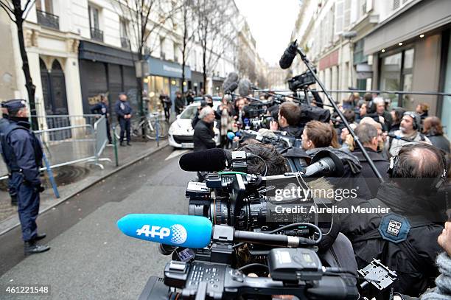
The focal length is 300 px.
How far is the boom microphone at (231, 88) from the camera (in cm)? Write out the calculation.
Edges: (224, 90), (237, 86)
Actual size parallel to the image plane ≈ 36.1 cm
Size in pixels = √((237 - 224)² + (90 - 86)²) = 14 px
Depth = focal length × actual size / size in pixels = 300 × 36.1 / 14 = 773.6 cm
